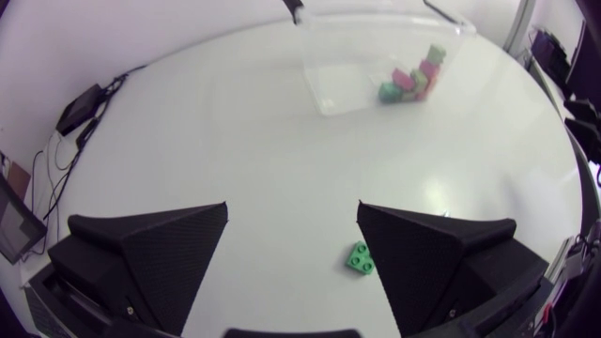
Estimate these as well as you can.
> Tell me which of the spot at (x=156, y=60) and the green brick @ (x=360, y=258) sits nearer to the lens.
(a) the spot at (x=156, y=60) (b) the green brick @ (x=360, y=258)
b
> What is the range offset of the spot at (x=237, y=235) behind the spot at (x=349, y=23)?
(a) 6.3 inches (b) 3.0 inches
b
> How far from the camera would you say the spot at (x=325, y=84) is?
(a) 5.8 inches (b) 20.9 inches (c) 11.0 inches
c
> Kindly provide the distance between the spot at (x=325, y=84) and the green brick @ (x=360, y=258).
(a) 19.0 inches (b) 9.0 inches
b
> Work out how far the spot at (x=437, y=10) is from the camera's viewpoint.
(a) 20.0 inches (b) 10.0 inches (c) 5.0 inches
b
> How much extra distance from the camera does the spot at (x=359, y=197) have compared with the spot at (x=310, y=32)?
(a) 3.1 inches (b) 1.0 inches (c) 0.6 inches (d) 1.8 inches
a
